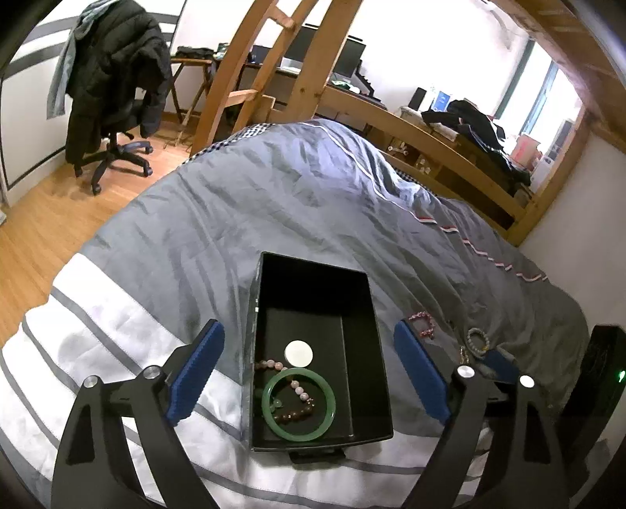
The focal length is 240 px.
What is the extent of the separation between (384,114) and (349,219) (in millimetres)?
527

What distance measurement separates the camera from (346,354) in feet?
0.85

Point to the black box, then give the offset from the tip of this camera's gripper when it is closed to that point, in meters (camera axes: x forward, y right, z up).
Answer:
(375,371), offset (0.075, 0.061, -0.070)

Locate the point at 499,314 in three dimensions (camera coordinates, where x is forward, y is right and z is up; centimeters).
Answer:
(39.3, 40.8, -11.7)

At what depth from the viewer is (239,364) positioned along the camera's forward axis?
20.8cm

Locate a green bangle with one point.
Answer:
[299,405]

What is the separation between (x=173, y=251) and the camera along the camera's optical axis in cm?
21.9

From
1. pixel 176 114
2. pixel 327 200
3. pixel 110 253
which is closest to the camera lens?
pixel 110 253

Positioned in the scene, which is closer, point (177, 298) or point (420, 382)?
point (420, 382)

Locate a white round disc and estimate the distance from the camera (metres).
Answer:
(299, 353), 0.240 metres

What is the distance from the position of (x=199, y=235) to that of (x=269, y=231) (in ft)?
0.31

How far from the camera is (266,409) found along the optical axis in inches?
7.18

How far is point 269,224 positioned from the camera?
0.32 meters

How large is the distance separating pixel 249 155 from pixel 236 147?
1.21 inches

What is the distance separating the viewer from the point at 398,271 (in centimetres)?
36.8

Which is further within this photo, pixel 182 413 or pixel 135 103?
pixel 135 103

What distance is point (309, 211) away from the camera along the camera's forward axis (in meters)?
0.36

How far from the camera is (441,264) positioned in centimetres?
43.7

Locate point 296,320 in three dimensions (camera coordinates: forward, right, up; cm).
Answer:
(26.8, -1.6, -6.8)

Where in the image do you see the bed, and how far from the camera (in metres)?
(273, 204), 0.326 metres

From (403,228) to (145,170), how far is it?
142.0 cm
